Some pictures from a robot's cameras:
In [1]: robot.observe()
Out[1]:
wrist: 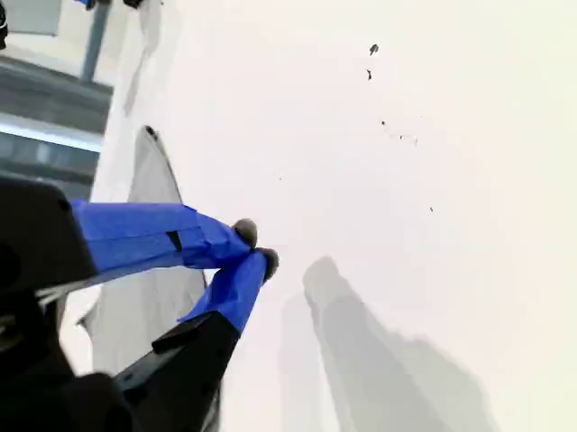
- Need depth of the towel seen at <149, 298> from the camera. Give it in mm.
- Around 336 mm.
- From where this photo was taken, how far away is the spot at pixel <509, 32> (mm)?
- Around 104 mm.
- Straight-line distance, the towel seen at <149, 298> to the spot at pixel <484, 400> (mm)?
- Around 289 mm.
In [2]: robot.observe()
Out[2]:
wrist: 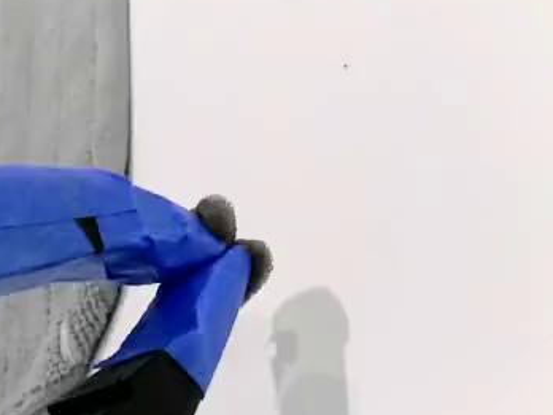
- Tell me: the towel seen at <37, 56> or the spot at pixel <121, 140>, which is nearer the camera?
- The spot at pixel <121, 140>.
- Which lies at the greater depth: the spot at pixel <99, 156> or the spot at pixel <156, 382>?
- The spot at pixel <99, 156>.
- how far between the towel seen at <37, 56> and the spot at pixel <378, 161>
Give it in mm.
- Around 216 mm.
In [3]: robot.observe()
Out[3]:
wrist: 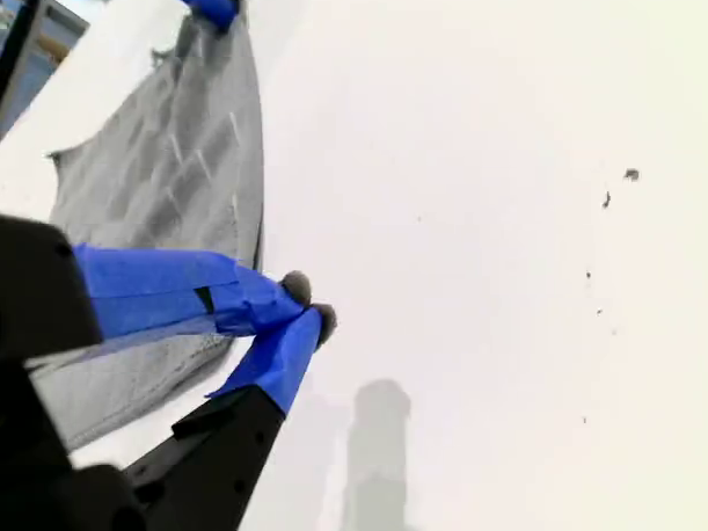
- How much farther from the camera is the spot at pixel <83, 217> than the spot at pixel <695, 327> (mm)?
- Around 320 mm.
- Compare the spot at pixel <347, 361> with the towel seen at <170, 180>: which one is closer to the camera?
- The spot at pixel <347, 361>.
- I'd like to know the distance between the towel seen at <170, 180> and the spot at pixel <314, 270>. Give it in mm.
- Around 162 mm.
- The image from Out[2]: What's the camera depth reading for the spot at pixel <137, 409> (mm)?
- Around 91 mm.
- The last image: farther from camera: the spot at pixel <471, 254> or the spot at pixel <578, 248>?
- The spot at pixel <471, 254>.
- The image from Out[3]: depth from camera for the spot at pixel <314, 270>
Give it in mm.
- Around 222 mm.
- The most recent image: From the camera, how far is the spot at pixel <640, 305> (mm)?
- Around 134 mm.
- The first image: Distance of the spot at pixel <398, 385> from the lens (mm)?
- Around 120 mm.
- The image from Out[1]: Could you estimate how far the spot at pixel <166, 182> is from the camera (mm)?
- Around 348 mm.
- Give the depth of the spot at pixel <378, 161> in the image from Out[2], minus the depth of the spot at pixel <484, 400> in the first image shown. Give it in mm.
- 61 mm.
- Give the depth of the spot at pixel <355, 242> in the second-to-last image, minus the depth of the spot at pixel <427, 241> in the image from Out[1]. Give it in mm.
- 41 mm.
